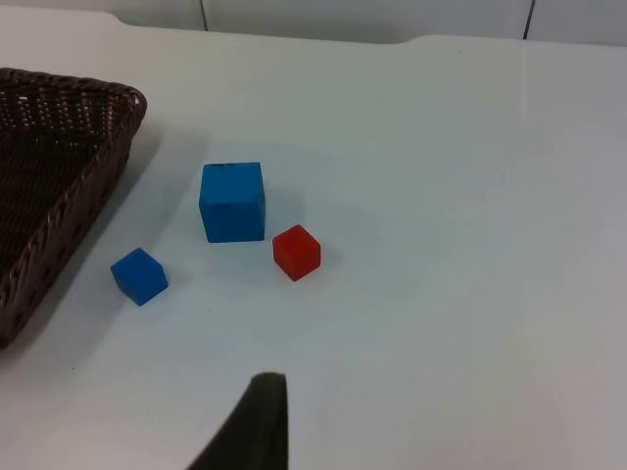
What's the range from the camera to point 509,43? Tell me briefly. Along the camera's viewing axis, point 509,43 is 0.705 m out.
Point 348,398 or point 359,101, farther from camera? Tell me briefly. When point 348,398 and point 359,101 are compared by camera distance, the farther is point 359,101.
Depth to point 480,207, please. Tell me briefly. The range from the camera to point 480,207 is 0.536 m.
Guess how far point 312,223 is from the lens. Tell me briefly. Point 312,223 appears at a camera distance of 0.534 m.
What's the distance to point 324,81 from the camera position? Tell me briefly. From where the picture was taken, point 324,81 is about 0.675 m away.
